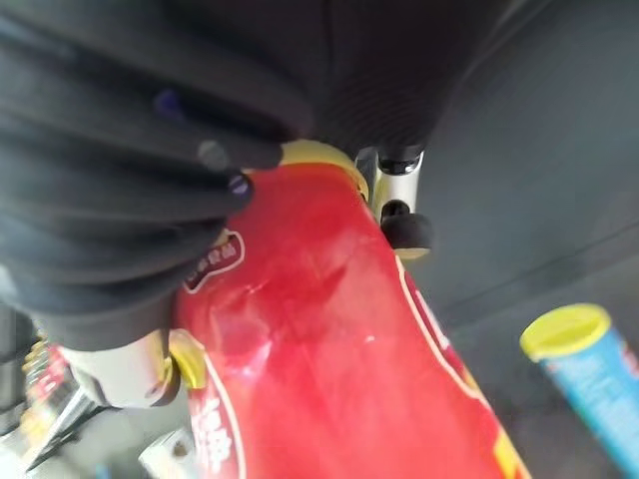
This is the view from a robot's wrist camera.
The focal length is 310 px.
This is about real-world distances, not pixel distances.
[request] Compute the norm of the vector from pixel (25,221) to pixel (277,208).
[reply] 50 millimeters.
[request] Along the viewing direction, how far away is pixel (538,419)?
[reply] 449 millimeters.
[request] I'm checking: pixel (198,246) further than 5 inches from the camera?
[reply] No.
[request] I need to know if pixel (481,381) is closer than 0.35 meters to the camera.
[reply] No.
